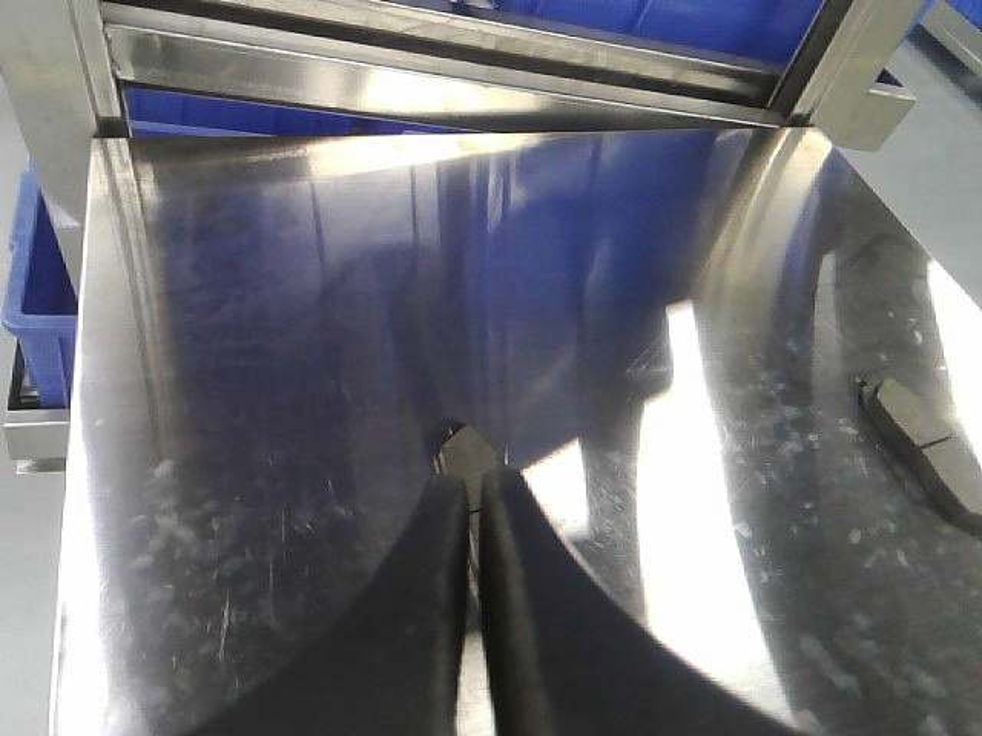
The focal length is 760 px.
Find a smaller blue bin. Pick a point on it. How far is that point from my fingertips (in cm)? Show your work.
Where the fingertips would meet: at (475, 523), depth ≈ 12.0 cm
Smaller blue bin: at (39, 305), depth ≈ 79.6 cm
Forward = object depth − fingertip depth = 79.6 − 12.0 = 67.6 cm
Right of the fingertips ≈ -45.3 cm
Down from the fingertips ≈ -6.0 cm
Total distance = √(forward² + right² + down²) = √(67.6² + (-45.3)² + (-6.0)²) = 81.6 cm
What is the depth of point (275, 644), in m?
0.327
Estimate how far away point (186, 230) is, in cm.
48.2
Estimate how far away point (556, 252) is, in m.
0.526
